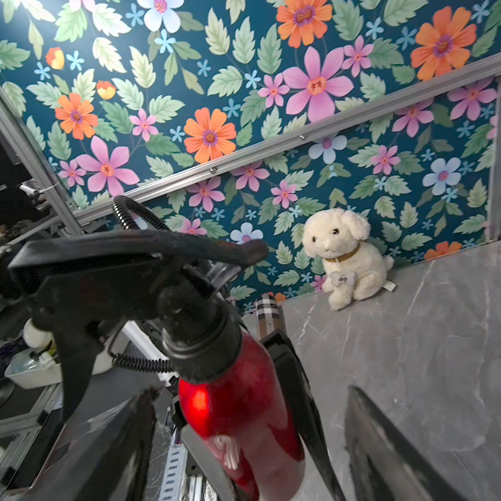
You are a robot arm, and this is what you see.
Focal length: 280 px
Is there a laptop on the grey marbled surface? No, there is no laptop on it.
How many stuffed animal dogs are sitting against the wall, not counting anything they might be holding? There is one stuffed dog against the wall.
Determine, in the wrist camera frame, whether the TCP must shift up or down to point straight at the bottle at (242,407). down
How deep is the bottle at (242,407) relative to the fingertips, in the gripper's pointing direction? approx. 1.6 centimetres
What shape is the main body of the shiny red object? A rounded cylinder
